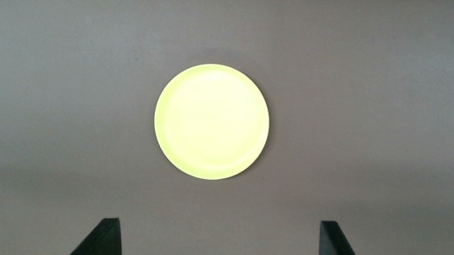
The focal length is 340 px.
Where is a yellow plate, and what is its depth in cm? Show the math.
Pixel: (212, 115)
Opposite edges: (212, 64), (212, 179)
Apparent size = 179 - 64 = 115 px
Physical size: about 18.8 cm
Distance = focal length * physical size / apparent size = 340 * 18.8 / 115 = 55.6 cm
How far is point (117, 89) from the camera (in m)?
0.572
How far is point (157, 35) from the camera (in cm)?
56.3
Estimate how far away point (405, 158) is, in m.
0.534
